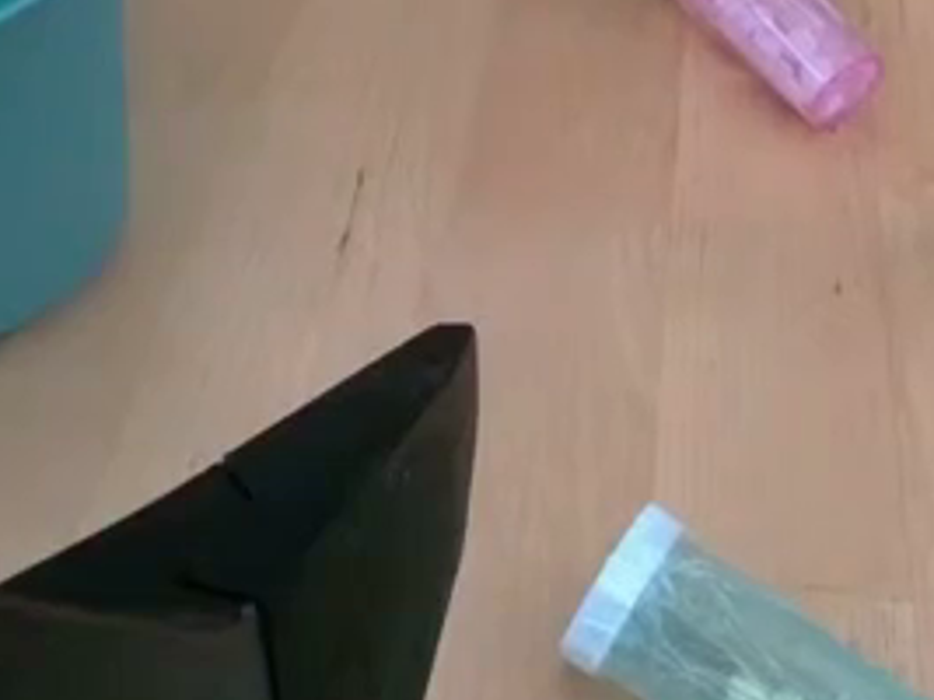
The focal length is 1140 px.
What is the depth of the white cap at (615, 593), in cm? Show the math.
True size ≈ 2.7 cm
Endpoints: (574, 662), (665, 512)
Apparent size = √((665 − 574)² + (662 − 512)²) = 175 px
Depth = focal length × true size / apparent size = 1140 × 2.7 / 175 = 17.6 cm
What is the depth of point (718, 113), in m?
0.280
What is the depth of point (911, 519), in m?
0.215
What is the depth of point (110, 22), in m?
0.179
